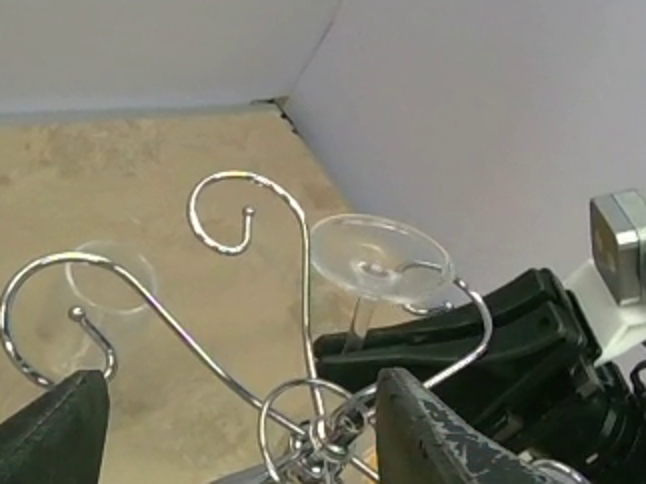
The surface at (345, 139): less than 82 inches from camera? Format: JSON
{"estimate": true}
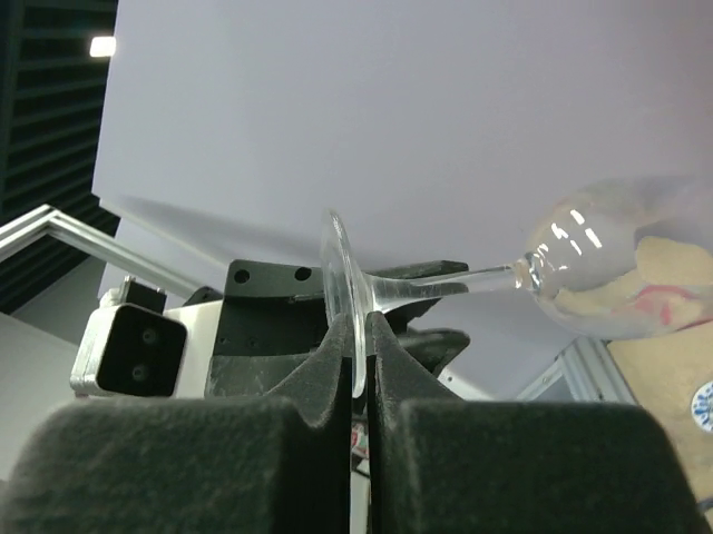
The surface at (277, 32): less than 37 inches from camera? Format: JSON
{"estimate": true}
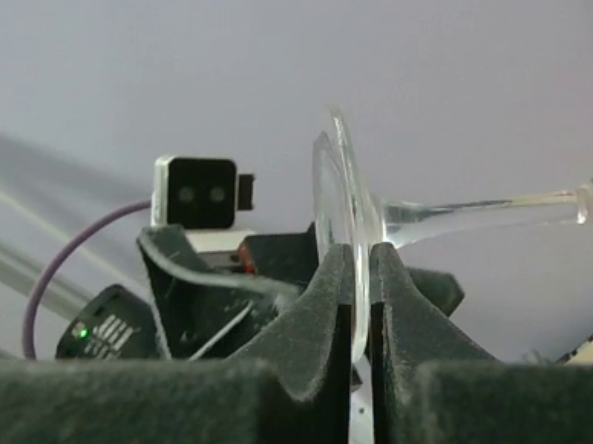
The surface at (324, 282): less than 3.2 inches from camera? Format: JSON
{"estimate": false}
